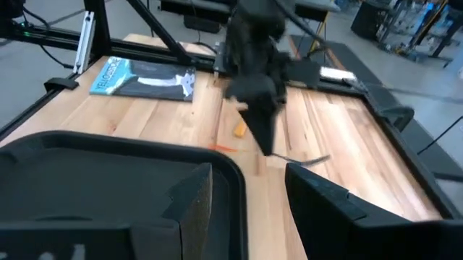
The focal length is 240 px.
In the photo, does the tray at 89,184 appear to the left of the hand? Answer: Yes.
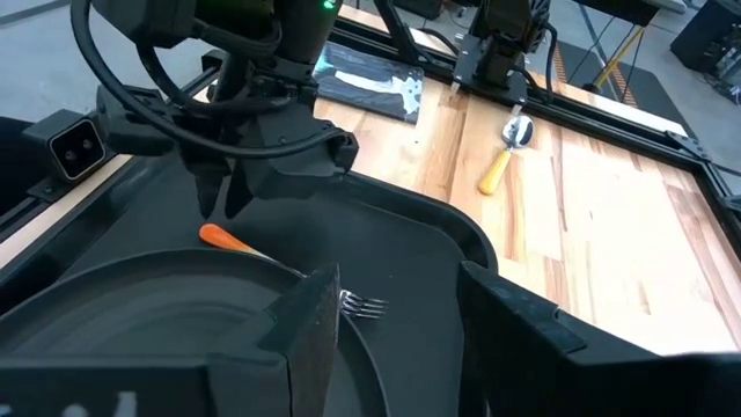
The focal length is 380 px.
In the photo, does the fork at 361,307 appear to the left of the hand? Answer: Yes.
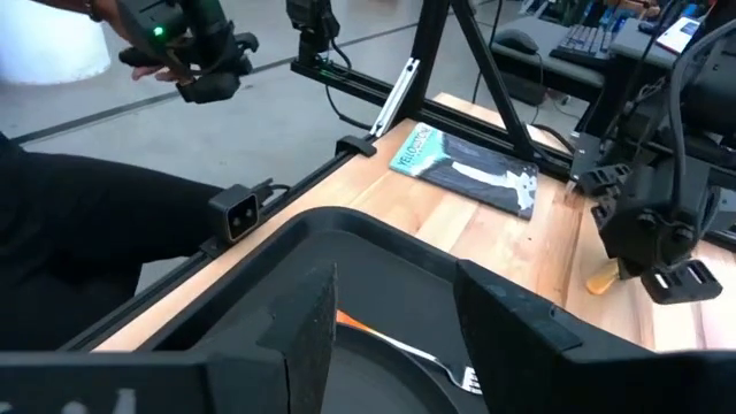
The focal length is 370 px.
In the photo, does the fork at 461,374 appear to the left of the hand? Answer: No.
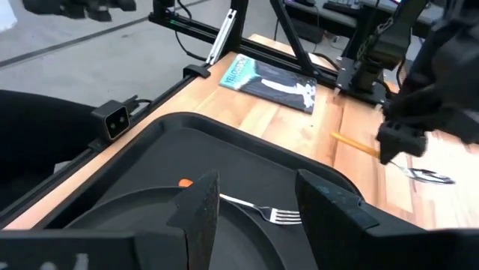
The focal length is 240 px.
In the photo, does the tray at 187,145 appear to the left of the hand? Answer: Yes.
